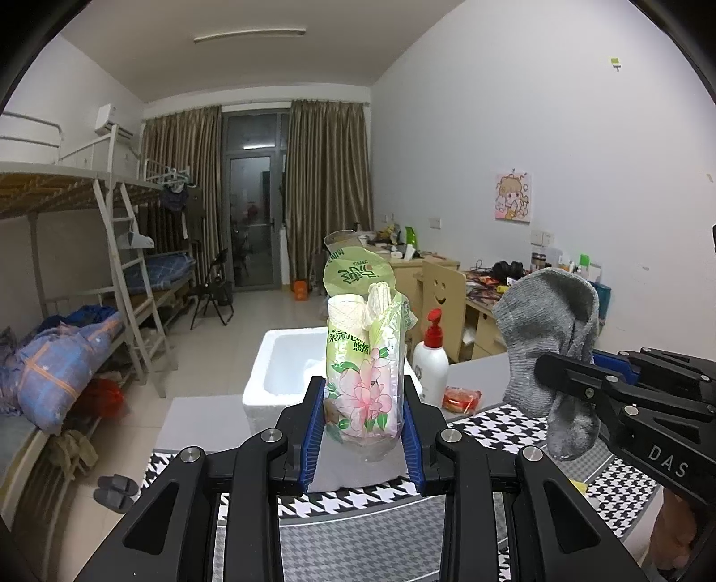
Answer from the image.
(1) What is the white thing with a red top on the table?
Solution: It is a pump bottle.
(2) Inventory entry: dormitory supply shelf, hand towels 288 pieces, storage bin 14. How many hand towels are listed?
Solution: The entry lists 288 pieces of hand towels.
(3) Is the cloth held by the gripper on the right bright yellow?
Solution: No, the cloth held on the right is grey.
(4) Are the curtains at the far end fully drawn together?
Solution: No, parted in the middle
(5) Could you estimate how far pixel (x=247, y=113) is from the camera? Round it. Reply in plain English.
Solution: The camera depth at pixel (x=247, y=113) is 9 ft.
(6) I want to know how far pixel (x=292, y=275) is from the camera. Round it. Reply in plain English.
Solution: Relative to the camera, pixel (x=292, y=275) sits at a depth of 12 ft.
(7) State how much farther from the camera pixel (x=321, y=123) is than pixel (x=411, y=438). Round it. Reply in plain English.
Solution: Relative to the camera, pixel (x=321, y=123) is deeper than pixel (x=411, y=438) by 10 ft.
